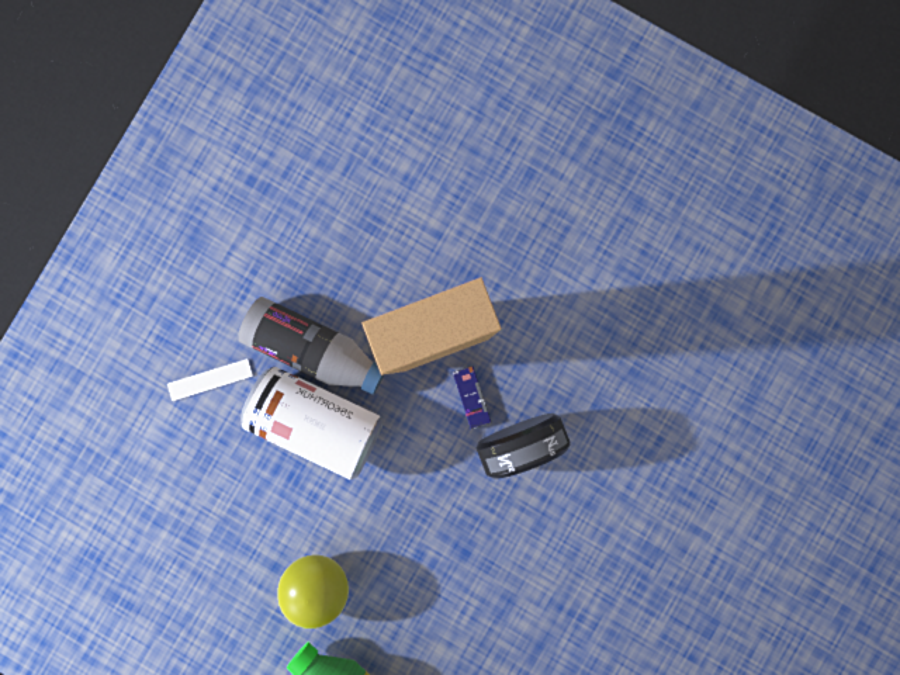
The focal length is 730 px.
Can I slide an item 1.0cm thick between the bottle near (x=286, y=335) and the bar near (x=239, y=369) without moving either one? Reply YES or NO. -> YES.
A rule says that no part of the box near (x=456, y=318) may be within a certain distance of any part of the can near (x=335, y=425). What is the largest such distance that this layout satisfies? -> 4.7cm.
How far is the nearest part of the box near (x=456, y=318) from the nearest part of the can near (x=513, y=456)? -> 8.8cm.
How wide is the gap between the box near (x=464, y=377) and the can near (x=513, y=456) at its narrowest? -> 1.0cm.
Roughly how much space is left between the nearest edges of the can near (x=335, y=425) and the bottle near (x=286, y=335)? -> 0.6cm.
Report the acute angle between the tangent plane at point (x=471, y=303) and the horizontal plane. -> 0°.
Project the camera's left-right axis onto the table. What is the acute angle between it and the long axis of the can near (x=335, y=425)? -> 25°.
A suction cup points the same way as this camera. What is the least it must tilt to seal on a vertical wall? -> 88°.
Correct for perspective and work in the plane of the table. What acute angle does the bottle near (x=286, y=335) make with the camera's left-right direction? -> 25°.
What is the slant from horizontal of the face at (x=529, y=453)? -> 1°.
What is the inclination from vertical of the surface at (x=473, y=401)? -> 90°.
